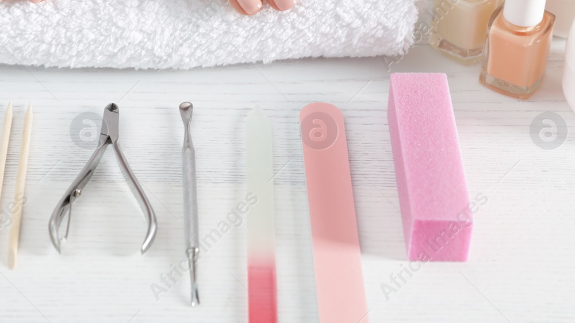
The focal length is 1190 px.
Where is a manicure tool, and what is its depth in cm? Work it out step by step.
Pixel: (190, 201)
Edges: (186, 102), (195, 304)
Size in pixels = sqrt((195 - 186)^2 + (304 - 102)^2) = 202 px
Actual size ≈ 8.9 cm
Distance = focal length * actual size / size in pixels = 1190 * 8.9 / 202 = 52.4 cm
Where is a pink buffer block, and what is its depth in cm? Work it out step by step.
Pixel: (429, 169)
Edges: (414, 75), (443, 261)
Size in pixels = sqrt((443 - 414)^2 + (261 - 75)^2) = 188 px
Actual size ≈ 8.1 cm
Distance = focal length * actual size / size in pixels = 1190 * 8.1 / 188 = 51.3 cm
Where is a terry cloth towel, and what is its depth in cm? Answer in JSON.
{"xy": [148, 2], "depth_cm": 58.6}
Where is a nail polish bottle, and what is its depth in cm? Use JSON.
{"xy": [521, 26], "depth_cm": 54.3}
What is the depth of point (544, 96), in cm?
57.0
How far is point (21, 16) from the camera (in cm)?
57.7
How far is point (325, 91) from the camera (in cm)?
57.7
